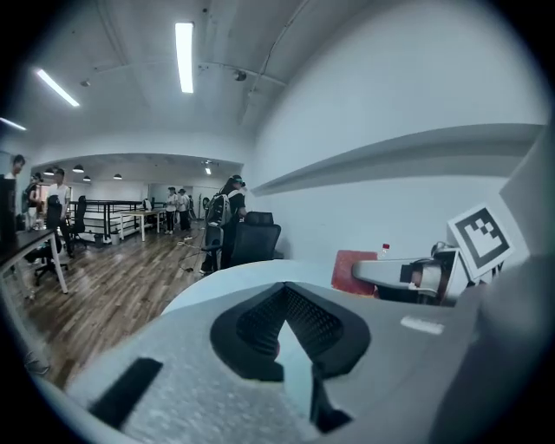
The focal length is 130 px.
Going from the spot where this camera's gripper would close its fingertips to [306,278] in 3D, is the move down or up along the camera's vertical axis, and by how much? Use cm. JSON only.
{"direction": "down", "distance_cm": 25.2}

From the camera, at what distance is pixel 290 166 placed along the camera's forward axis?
1.358 m

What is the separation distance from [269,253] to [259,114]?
110.76 inches

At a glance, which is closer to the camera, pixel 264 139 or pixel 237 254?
pixel 237 254

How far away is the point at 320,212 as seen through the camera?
115.5 centimetres

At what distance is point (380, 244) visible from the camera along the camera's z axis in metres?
0.667

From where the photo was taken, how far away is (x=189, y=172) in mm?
4116

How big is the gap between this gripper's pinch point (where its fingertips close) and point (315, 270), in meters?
0.725

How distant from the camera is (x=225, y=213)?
1.653 meters

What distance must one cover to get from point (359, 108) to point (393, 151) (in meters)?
0.342

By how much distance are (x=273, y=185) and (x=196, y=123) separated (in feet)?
8.250

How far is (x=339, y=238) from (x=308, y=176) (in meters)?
0.722

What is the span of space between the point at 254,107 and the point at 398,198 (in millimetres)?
2900

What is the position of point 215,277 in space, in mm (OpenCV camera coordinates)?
(-311, 275, 572)

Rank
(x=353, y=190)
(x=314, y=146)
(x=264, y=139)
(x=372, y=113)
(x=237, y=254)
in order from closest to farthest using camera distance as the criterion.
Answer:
1. (x=372, y=113)
2. (x=353, y=190)
3. (x=314, y=146)
4. (x=237, y=254)
5. (x=264, y=139)

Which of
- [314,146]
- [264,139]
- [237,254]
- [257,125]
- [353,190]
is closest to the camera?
[353,190]

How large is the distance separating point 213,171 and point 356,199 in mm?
4788

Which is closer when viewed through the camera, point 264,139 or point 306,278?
point 306,278

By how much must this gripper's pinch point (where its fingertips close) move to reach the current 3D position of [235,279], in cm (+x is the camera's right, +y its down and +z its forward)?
(-21.8, 22.9, 46.7)

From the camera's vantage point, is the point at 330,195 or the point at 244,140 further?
the point at 244,140

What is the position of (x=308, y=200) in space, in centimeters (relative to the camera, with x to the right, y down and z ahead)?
(29.5, -20.6, 131.7)

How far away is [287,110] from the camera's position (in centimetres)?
145.5

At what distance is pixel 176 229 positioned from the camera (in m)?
4.190

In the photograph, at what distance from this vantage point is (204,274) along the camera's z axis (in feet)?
5.858

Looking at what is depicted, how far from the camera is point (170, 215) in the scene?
359.5 centimetres

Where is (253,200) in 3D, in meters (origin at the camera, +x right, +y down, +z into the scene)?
(-0.615, -0.477, 3.060)

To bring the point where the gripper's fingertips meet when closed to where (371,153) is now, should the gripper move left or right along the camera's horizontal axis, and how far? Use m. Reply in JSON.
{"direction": "right", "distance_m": 0.561}
